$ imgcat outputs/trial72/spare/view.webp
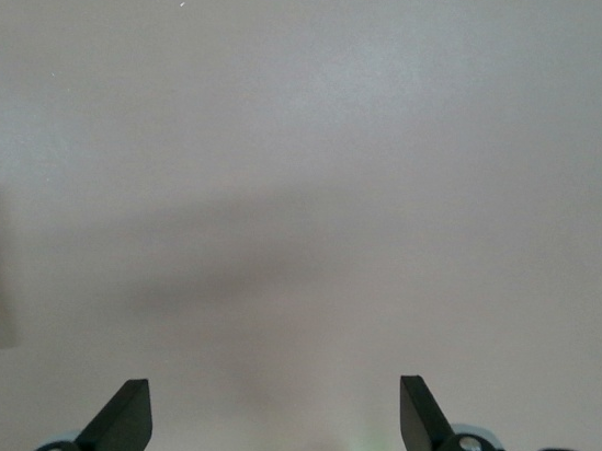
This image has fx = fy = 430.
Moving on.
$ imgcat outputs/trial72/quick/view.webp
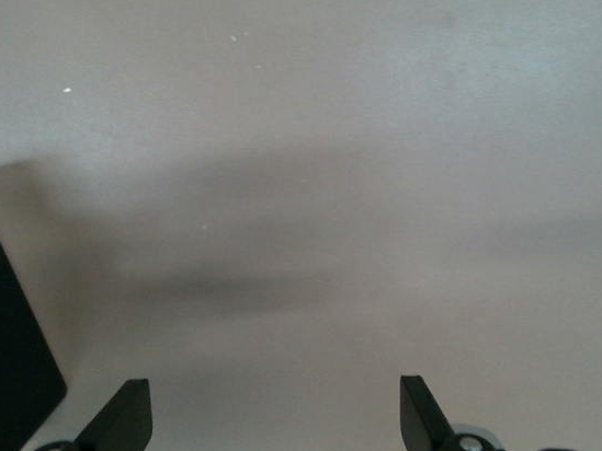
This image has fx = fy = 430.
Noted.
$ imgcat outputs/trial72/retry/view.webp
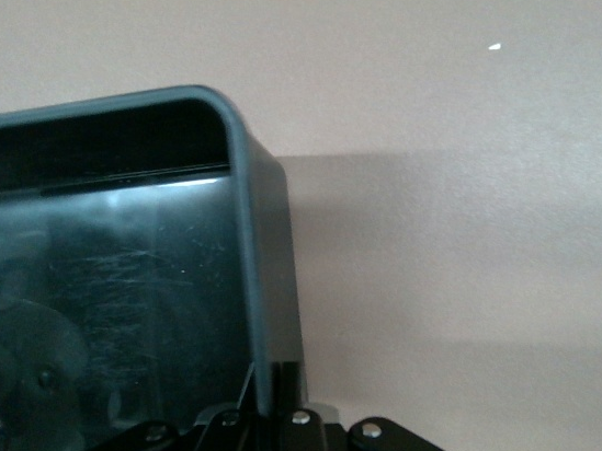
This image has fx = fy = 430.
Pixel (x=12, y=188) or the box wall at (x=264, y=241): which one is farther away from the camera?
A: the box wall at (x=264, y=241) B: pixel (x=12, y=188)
B
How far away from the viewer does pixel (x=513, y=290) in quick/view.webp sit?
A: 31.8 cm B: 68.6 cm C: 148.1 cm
A
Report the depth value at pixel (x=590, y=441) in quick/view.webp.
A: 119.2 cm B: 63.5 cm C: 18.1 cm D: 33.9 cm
D
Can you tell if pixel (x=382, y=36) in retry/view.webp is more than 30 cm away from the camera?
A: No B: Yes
A
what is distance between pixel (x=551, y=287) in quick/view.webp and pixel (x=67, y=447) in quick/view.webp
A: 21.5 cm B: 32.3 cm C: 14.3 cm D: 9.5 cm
B
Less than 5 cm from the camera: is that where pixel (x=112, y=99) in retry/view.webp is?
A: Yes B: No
B
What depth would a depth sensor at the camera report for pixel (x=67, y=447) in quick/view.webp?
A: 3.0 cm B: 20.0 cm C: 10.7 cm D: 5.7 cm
C
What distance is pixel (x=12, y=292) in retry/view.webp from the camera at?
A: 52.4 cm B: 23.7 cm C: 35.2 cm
B
